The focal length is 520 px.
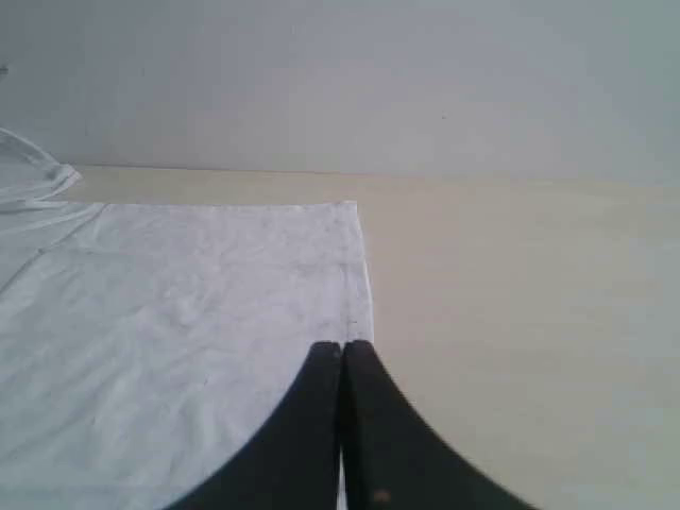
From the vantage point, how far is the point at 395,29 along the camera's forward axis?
559 mm

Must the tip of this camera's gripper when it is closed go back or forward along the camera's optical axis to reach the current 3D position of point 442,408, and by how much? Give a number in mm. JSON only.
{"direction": "forward", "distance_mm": 230}

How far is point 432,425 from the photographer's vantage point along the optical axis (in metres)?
0.339

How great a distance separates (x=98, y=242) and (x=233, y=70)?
0.782ft

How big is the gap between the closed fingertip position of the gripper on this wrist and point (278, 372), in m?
0.266

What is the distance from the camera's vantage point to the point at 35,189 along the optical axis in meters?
0.597

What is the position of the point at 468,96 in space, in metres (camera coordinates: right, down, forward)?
(0.150, -0.161, 0.609)

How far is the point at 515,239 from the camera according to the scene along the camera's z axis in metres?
0.547

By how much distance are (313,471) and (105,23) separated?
0.608 m

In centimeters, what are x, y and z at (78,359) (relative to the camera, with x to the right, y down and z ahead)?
(-18.5, 8.9, 37.7)

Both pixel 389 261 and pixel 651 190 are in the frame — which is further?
pixel 651 190

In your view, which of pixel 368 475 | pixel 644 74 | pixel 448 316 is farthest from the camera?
pixel 644 74

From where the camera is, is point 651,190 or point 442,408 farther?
point 651,190

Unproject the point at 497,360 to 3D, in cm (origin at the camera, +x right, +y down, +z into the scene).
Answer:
(11.9, 9.3, 39.2)

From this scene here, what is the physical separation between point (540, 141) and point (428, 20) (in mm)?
210

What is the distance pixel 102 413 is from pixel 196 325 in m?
0.095

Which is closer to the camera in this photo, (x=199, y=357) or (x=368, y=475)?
(x=368, y=475)

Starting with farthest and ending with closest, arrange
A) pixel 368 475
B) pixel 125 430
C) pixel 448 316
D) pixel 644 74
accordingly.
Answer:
pixel 644 74 → pixel 448 316 → pixel 125 430 → pixel 368 475

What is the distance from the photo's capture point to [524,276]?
1.601 ft

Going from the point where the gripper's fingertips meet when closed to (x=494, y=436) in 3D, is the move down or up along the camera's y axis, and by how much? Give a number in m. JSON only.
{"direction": "down", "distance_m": 0.093}

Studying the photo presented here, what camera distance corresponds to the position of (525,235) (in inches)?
21.90

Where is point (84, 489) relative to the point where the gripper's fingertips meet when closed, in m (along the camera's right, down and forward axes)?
(-0.143, 0.108, 0.174)

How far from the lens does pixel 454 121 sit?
631mm

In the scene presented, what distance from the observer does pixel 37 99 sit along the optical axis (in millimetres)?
619

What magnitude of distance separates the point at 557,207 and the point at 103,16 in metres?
0.543

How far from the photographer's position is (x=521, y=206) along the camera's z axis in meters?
0.613

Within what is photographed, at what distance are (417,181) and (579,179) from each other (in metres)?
0.209
